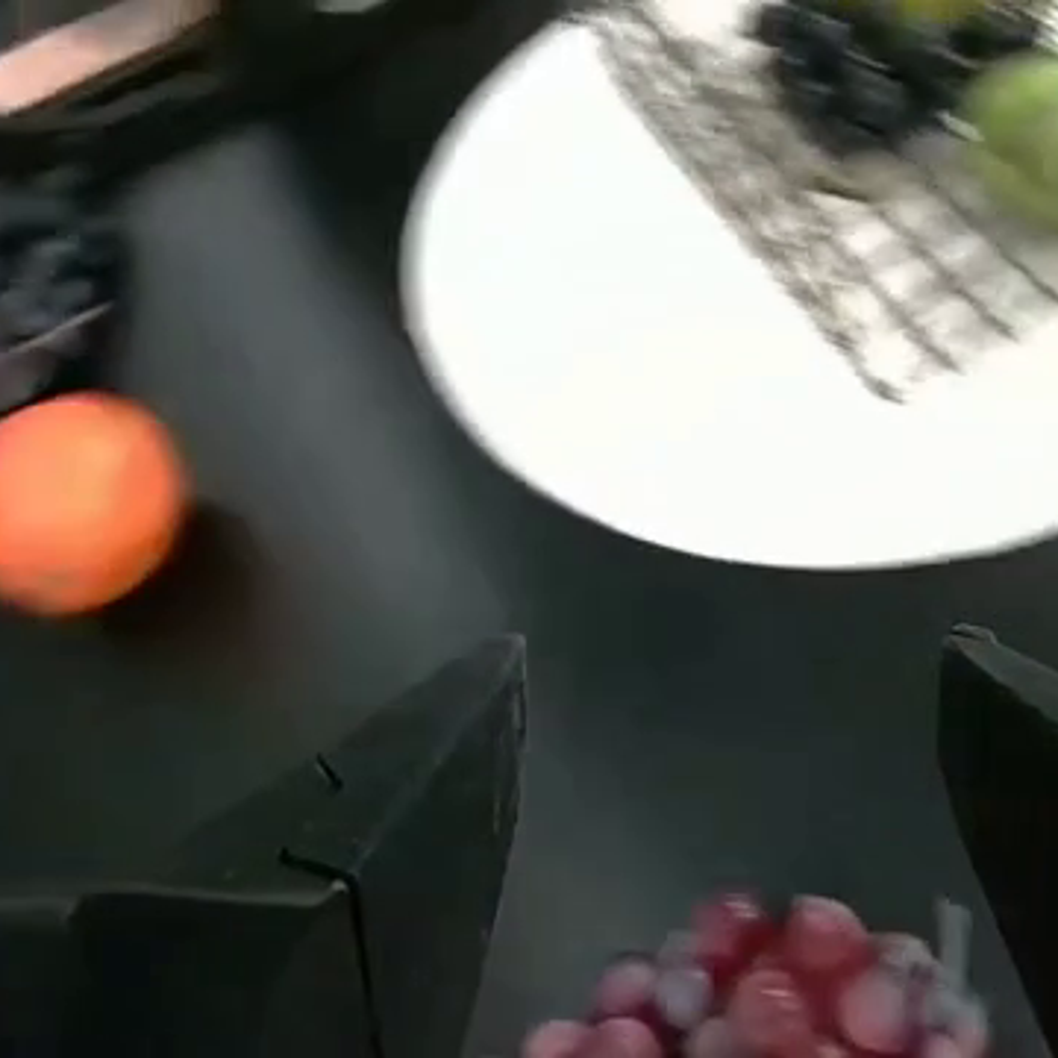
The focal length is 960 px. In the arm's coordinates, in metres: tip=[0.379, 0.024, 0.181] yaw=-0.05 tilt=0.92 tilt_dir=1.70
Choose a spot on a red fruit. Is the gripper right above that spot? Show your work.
Red fruit: pixel (768, 1012)
Where the gripper would land: (834, 894)
Offset right in the image ≈ -0.015 m
Offset up in the image ≈ -0.025 m
Image right, in the arm's axes = (cos(yaw), sin(yaw)) = (cos(-0.05), sin(-0.05)) = (0.999, -0.050)
Image up, in the arm's axes = (-sin(yaw), cos(yaw)) = (0.050, 0.999)
Move = offset right × image right + offset up × image up = -0.015 × (0.999, -0.050) + (-0.025) × (0.050, 0.999) = (-0.016, -0.024) m
Goal = tip + move = (0.379, 0.024) + (-0.016, -0.024) = (0.363, 0.000) m
Distance to move = √((-0.016)² + (-0.024)²) = 0.029 m
Lined up (within 0.02 m)? 0.029 ≥ 0.02, so no
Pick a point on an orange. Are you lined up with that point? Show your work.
Orange: pixel (63, 509)
Where the gripper would land: (834, 894)
Offset right in the image ≈ -0.243 m
Offset up in the image ≈ 0.126 m
Image right, in the arm's axes = (cos(yaw), sin(yaw)) = (cos(-0.05), sin(-0.05)) = (0.999, -0.050)
Image up, in the arm's axes = (-sin(yaw), cos(yaw)) = (0.050, 0.999)
Move = offset right × image right + offset up × image up = -0.243 × (0.999, -0.050) + 0.126 × (0.050, 0.999) = (-0.236, 0.138) m
Goal = tip + move = (0.379, 0.024) + (-0.236, 0.138) = (0.143, 0.162) m
Distance to move = √((-0.236)² + 0.138²) = 0.273 m
Lined up (within 0.02 m)? 0.273 ≥ 0.02, so no
